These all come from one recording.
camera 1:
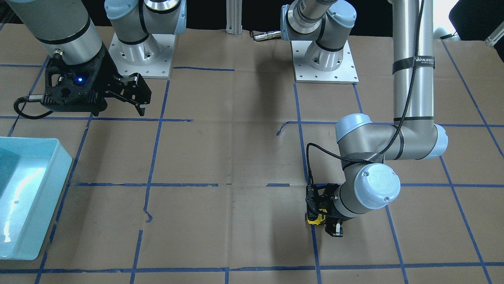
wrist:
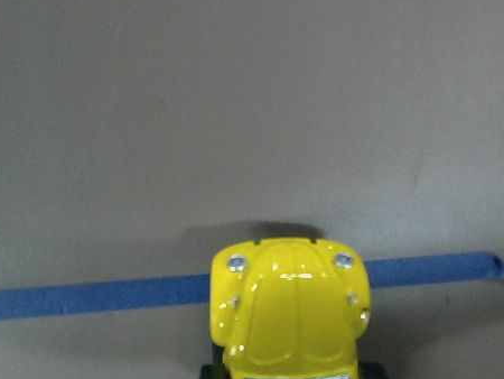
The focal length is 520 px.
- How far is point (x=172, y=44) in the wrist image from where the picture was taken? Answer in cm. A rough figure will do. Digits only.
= 17
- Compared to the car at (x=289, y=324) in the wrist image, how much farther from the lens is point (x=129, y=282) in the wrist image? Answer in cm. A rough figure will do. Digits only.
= 4
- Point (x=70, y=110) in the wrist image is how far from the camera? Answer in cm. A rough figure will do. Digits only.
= 17
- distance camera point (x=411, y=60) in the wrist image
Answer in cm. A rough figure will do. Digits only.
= 18
